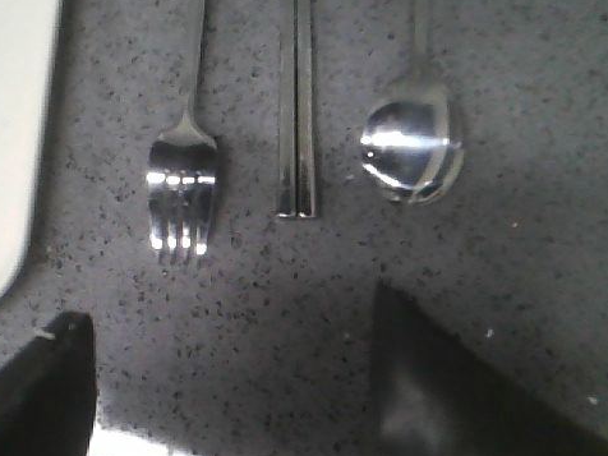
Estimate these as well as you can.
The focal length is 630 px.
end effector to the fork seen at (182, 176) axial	120 millimeters
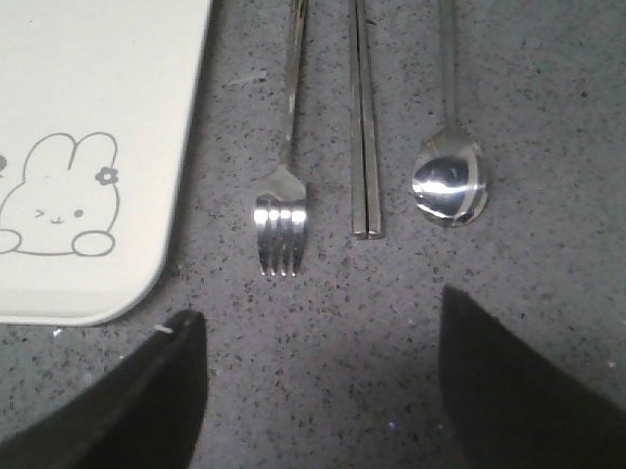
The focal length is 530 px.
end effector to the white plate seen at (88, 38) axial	236 millimeters
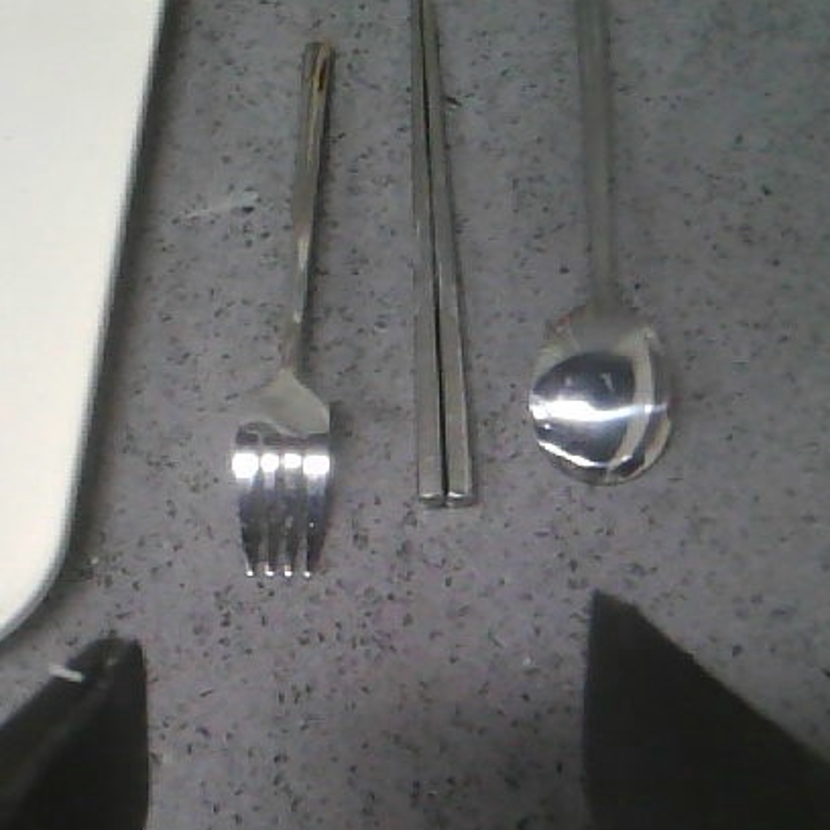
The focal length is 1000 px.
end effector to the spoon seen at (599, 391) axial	157 millimeters
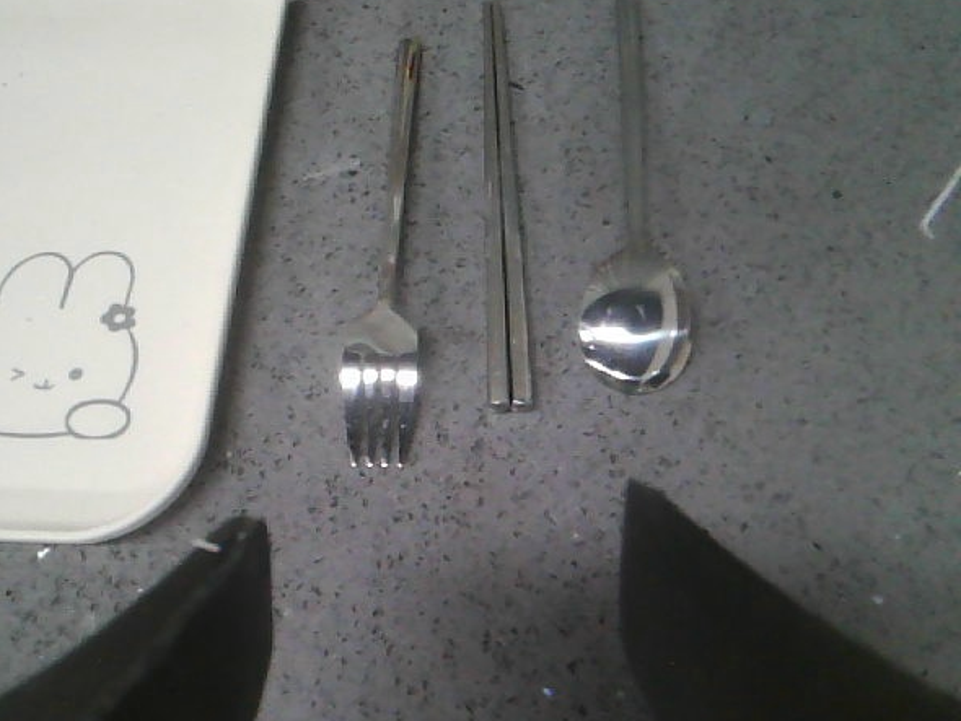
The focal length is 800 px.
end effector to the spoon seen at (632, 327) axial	155 millimeters
